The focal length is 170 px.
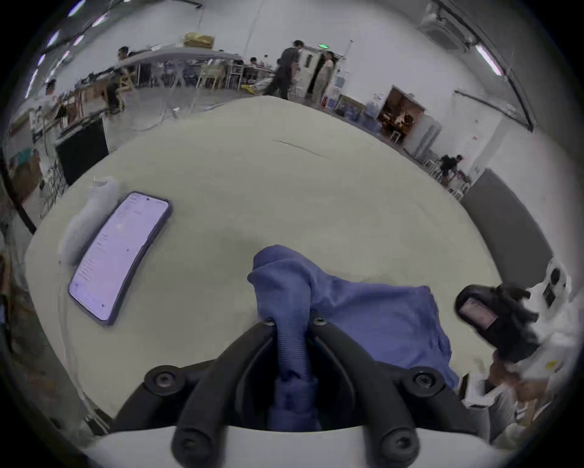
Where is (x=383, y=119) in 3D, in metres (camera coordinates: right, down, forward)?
(3.770, -4.767, 5.505)

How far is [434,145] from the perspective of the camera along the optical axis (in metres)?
4.281

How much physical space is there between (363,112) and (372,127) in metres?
0.594

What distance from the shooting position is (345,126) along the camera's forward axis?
0.796 m

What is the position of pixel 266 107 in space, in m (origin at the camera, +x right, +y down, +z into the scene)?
(-0.117, -0.583, 0.649)

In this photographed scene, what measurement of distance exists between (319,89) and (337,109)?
3.527 feet

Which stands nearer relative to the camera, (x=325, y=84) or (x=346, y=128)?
(x=346, y=128)

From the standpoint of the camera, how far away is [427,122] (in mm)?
4117

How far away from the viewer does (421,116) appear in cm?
435.4

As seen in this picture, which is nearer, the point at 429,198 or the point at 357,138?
the point at 429,198

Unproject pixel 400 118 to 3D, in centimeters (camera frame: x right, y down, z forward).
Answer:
(448.9, -482.0, 524.4)

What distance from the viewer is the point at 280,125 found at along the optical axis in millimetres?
488

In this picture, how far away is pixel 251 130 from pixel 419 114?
816.7 centimetres

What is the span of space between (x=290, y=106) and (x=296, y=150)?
0.673 m

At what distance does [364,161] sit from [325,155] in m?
0.163

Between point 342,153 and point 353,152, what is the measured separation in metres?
0.075

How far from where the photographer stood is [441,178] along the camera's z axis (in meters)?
3.992

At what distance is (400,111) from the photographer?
4.982 m

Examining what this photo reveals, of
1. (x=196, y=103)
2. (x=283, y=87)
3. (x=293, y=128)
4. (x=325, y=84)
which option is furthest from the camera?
(x=325, y=84)

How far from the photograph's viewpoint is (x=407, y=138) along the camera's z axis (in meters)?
5.354

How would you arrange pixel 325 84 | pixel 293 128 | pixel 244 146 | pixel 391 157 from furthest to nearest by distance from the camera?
pixel 325 84
pixel 391 157
pixel 293 128
pixel 244 146

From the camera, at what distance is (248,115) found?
498mm

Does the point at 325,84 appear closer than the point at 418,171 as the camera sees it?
No
